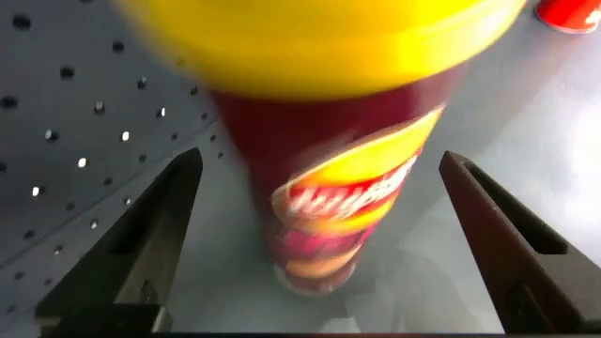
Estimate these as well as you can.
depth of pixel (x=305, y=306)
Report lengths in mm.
Somewhere near 215 mm.

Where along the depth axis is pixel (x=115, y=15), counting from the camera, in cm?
Roughly 16.3 cm from the viewpoint.

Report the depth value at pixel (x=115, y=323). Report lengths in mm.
About 60 mm.

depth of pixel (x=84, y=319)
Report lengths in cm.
6.1 cm or so.

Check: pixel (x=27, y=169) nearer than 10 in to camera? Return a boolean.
True

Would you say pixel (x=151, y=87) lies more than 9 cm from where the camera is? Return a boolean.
True

